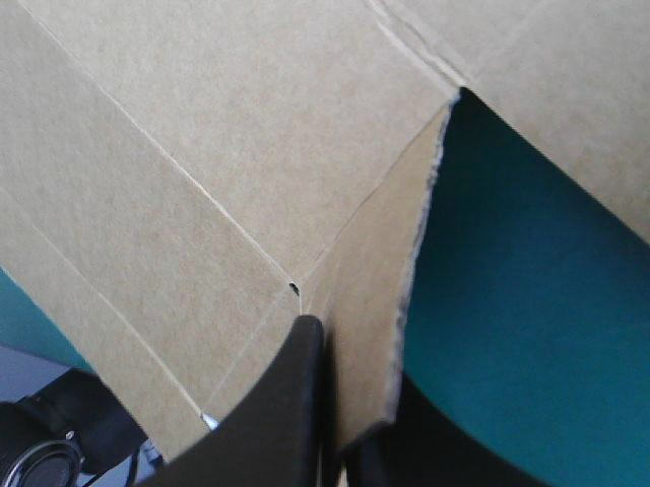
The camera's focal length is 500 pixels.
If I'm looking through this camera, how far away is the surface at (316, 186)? 0.185 m
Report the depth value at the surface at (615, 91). 0.119 m
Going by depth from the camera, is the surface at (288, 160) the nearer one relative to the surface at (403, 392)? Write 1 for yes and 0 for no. 0
